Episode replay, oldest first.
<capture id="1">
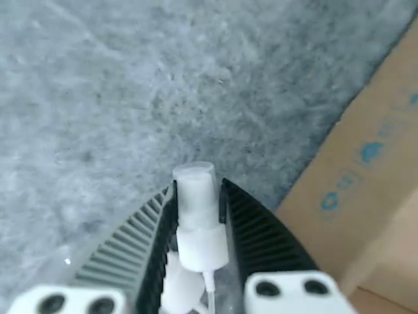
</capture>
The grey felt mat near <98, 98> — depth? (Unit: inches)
5.2 in

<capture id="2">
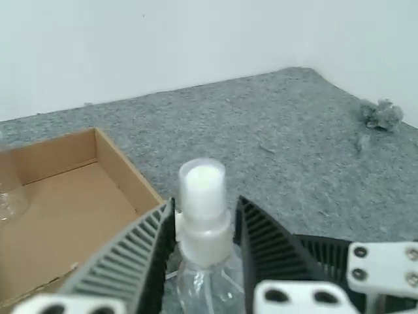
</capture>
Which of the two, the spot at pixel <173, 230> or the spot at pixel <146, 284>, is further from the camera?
The spot at pixel <173, 230>

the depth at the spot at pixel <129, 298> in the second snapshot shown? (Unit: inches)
3.1 in

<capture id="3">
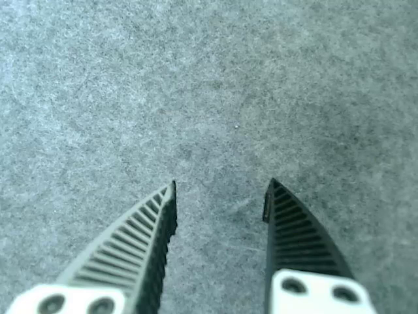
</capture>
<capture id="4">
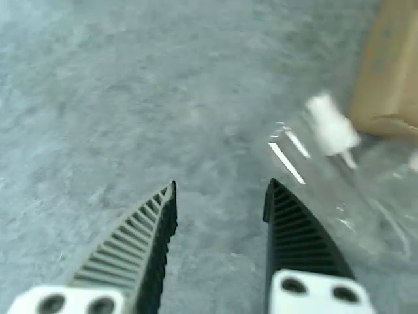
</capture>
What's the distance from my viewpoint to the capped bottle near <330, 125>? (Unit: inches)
7.8 in

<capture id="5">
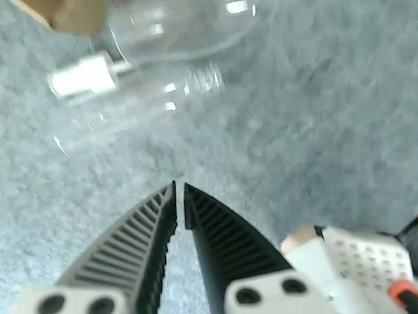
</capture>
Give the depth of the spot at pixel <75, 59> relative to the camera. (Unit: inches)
8.4 in

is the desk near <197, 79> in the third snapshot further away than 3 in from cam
Yes

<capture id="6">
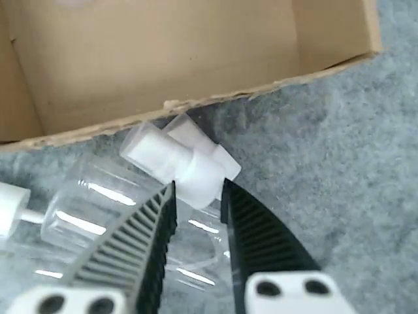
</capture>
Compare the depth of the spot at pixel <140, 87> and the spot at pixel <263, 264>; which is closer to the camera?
The spot at pixel <263, 264>

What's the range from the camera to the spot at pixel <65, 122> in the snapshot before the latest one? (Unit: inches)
9.0 in

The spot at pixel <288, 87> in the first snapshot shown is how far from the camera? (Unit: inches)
5.3 in

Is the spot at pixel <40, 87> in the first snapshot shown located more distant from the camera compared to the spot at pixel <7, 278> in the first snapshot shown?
No

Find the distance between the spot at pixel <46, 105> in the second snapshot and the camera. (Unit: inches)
20.1 in

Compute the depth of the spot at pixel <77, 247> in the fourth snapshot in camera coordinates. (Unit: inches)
8.0 in

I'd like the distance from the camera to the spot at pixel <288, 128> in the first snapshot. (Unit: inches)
5.6 in

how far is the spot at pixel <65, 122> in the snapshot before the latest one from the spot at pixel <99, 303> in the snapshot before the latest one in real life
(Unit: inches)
7.5 in

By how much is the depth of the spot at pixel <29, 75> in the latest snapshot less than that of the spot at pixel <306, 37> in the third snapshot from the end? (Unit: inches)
2.2 in

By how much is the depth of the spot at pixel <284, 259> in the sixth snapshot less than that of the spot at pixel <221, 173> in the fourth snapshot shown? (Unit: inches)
4.5 in

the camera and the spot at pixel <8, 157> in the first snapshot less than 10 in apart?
Yes

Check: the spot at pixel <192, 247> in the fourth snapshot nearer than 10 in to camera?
Yes

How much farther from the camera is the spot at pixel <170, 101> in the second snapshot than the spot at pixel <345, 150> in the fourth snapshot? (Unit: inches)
15.4 in

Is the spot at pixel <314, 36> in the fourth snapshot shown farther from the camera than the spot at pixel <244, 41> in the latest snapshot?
Yes

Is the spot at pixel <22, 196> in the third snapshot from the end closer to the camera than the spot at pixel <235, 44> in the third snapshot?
No

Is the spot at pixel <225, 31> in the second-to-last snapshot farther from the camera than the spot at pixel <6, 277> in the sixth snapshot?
Yes

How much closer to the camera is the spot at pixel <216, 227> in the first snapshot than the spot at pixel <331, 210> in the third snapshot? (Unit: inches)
1.8 in

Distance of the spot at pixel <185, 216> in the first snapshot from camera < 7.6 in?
Yes

